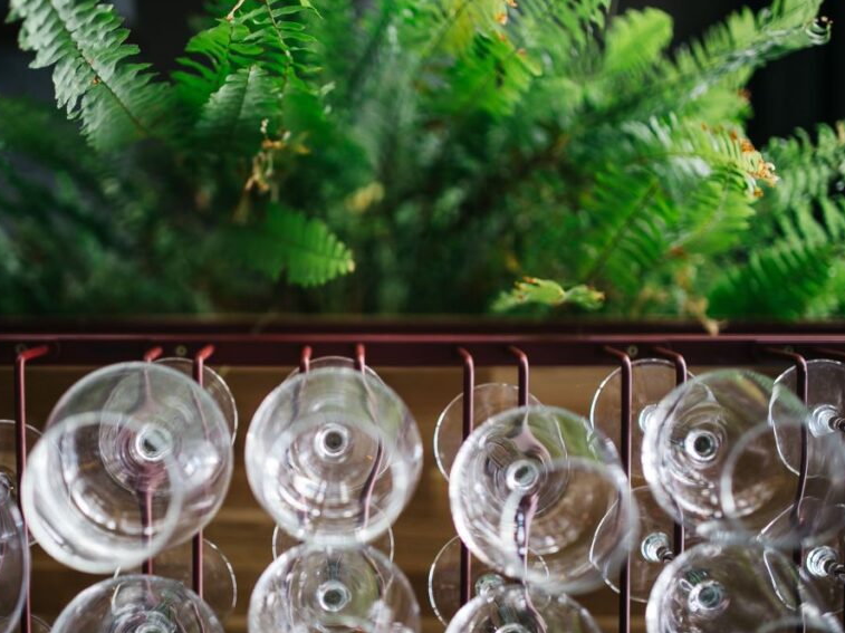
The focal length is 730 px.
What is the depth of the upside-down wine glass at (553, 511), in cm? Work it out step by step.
Opposite edges: (449, 505), (637, 505)
Real span ≈ 13.0 cm
Apparent span = 637 - 449 = 188 px
Depth = focal length * real span / apparent span = 730 * 13.0 / 188 = 50.5 cm
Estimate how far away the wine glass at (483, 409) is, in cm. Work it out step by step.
Opposite edges: (516, 385), (437, 468)
Real span ≈ 9.5 cm
Apparent span = sqrt((516 - 437)^2 + (468 - 385)^2) = 115 px
Depth = focal length * real span / apparent span = 730 * 9.5 / 115 = 60.3 cm
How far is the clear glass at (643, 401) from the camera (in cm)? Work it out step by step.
Opposite edges: (673, 362), (631, 479)
Real span ≈ 10.2 cm
Apparent span = sqrt((673 - 631)^2 + (479 - 362)^2) = 124 px
Depth = focal length * real span / apparent span = 730 * 10.2 / 124 = 60.0 cm
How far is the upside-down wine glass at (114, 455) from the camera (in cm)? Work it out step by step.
Opposite edges: (127, 361), (126, 569)
Real span ≈ 14.3 cm
Apparent span = sqrt((127 - 126)^2 + (569 - 361)^2) = 208 px
Depth = focal length * real span / apparent span = 730 * 14.3 / 208 = 50.2 cm
